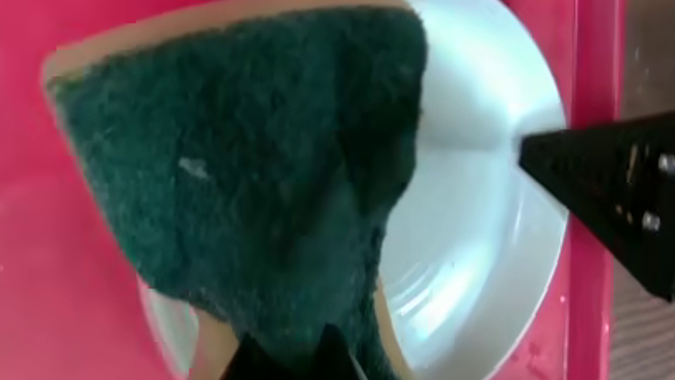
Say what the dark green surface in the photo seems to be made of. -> Rough, fibrous scouring material
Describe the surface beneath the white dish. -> The white dish is on a bright pink-red tray.
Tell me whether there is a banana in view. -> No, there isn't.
What is the depth value of the point at 286,206? -> about 8.5 cm
How far does the camera sit from the point at 531,100? -> about 23.8 cm
For the sponge at 246,180 and the point at 521,317, which is farther from the camera? -> the point at 521,317
For my depth test, please say which of the point at 443,364 and the point at 88,369 is the farther object. -> the point at 443,364
